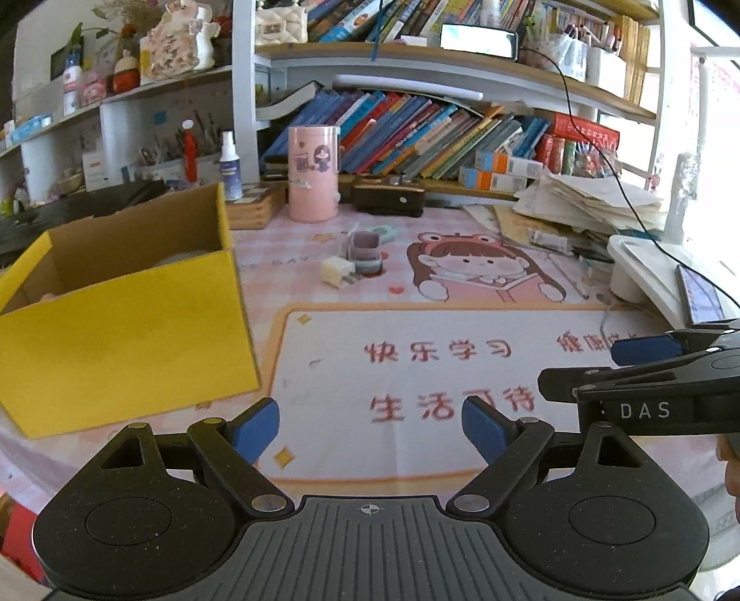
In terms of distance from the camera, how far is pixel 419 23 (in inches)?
20.18

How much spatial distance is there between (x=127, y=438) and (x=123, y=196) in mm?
745

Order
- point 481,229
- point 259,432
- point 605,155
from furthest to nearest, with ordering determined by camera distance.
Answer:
point 605,155
point 481,229
point 259,432

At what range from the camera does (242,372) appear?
0.241 meters

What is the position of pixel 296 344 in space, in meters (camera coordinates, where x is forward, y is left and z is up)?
(0.304, 0.068, -0.023)

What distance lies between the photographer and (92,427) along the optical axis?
0.200 m

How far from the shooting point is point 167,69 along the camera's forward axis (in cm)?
45.9

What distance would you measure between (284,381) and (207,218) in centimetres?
22.0

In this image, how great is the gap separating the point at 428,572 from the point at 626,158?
3.344 ft

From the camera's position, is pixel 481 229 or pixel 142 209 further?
pixel 481 229

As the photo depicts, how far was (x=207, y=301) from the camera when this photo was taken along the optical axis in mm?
198

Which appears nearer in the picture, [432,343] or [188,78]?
[432,343]

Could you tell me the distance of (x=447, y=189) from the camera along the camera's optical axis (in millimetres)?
663

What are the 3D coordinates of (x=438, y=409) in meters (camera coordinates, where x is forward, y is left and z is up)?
(0.250, -0.050, -0.068)

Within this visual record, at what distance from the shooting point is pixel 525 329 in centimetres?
33.6

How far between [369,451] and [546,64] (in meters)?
0.744

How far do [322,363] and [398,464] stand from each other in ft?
0.366

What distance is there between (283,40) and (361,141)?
27.9cm

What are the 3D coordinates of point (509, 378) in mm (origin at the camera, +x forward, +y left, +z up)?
(277, -117, -52)

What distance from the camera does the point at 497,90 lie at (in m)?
0.658

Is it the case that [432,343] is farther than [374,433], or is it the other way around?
[432,343]

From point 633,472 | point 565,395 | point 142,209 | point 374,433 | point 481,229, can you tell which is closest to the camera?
point 633,472

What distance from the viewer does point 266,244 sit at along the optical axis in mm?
482
